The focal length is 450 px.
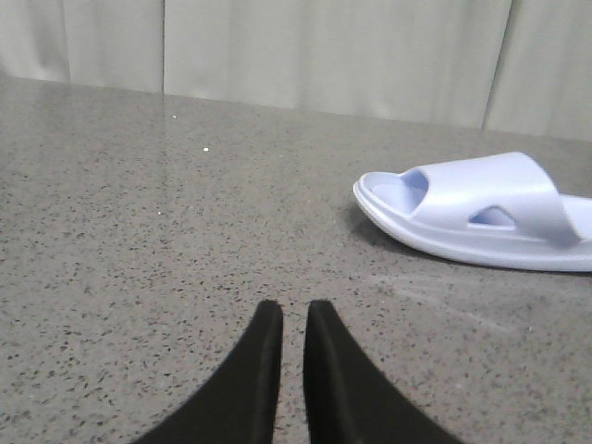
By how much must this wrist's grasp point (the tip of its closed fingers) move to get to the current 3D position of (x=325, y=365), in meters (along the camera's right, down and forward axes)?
(0.006, -0.004, -0.034)

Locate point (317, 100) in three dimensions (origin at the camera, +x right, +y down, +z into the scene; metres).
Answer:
(0.029, -0.142, 0.624)

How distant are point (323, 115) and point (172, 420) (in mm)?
565

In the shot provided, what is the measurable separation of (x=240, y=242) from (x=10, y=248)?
13.0 cm

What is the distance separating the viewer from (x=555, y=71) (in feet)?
1.986

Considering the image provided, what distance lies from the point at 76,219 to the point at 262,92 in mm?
361

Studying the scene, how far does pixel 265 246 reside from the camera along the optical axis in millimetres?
297

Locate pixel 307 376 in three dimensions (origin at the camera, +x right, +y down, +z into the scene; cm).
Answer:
(0.2, 3.9, 10.4)

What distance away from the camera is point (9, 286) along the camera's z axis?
0.233 meters

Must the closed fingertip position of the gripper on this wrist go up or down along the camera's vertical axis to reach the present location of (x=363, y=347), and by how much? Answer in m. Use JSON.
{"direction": "down", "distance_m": 0.037}

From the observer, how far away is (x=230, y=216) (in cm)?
32.7

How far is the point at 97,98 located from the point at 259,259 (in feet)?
1.237

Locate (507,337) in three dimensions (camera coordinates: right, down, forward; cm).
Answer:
(11.2, 7.1, 24.5)

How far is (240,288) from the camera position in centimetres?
25.4

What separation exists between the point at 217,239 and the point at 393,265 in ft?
0.379

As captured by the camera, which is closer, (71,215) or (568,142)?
(71,215)

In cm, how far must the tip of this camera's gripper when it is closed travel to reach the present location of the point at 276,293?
13.9

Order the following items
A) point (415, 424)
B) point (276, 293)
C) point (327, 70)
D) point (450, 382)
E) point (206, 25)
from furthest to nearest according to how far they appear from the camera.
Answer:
point (327, 70), point (206, 25), point (276, 293), point (450, 382), point (415, 424)

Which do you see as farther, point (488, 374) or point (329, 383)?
point (488, 374)

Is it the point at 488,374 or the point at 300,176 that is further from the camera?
the point at 300,176

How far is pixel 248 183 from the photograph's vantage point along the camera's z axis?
0.383 metres

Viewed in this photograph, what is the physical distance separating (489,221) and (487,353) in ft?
0.323

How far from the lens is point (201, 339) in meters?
0.216

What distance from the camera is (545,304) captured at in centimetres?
27.8

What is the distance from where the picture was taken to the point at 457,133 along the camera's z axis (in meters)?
0.601

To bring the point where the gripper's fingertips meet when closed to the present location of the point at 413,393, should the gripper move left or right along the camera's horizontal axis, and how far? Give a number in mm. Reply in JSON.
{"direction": "right", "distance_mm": 52}

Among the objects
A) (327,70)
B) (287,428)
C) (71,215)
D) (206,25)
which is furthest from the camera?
(327,70)
